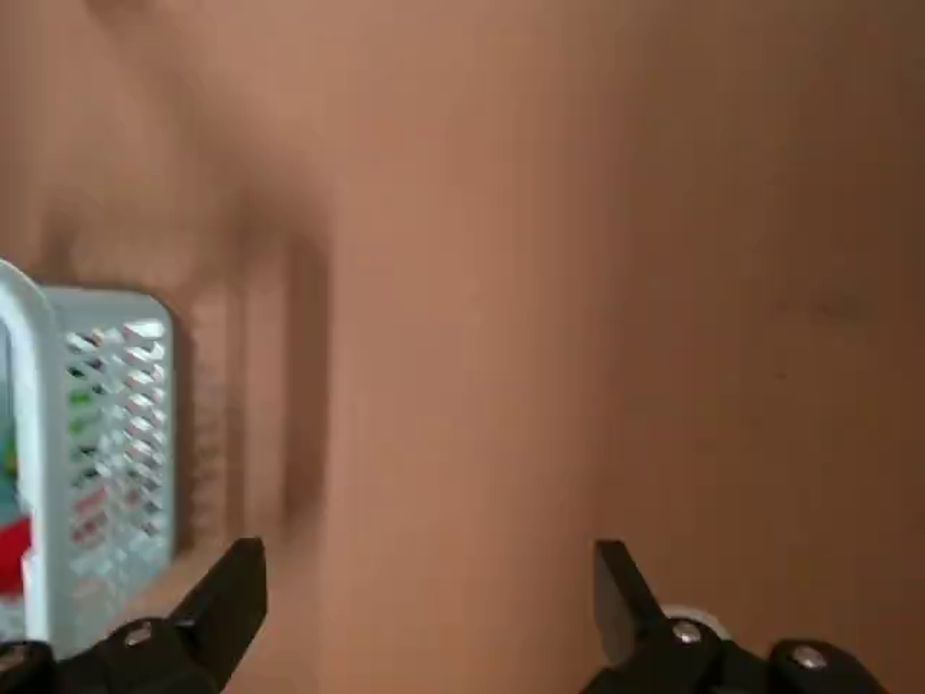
hand lateral shift for the basket located at (101, 461): 223 mm left
the basket located at (101, 461) depth along approach from the jaw tips: 193 mm
